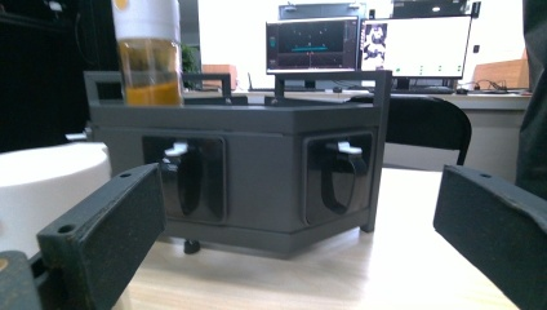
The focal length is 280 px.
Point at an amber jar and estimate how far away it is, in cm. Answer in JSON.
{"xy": [149, 54], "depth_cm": 25.6}
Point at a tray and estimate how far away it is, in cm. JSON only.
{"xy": [258, 160], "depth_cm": 21.6}
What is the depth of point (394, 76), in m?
1.74
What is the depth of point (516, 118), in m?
1.38
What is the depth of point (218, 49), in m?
4.17
